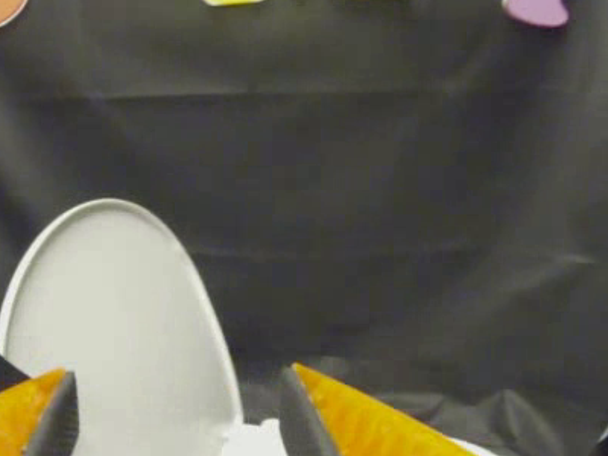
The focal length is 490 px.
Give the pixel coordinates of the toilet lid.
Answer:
(120, 359)

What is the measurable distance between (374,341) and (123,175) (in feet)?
2.469

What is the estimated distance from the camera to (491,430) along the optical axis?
1.110 meters

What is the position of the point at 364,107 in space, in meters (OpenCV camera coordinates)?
(0.122, -0.260, 0.912)

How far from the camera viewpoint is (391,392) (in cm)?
124.7

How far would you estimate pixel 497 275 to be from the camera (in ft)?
3.480

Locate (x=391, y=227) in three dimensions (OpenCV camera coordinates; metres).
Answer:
(0.187, 0.001, 1.034)

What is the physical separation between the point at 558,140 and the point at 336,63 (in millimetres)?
494

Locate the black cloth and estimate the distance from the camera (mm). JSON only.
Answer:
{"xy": [356, 178], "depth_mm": 988}

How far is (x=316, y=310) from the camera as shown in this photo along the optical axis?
115.3 cm

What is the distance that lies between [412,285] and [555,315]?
37.2 cm

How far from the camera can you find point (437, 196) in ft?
3.254

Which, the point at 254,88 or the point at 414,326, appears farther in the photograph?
the point at 414,326

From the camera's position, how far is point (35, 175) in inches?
41.02

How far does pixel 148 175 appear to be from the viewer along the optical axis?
102.7cm

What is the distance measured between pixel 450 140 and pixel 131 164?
67.9cm

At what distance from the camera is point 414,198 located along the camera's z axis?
0.998 meters
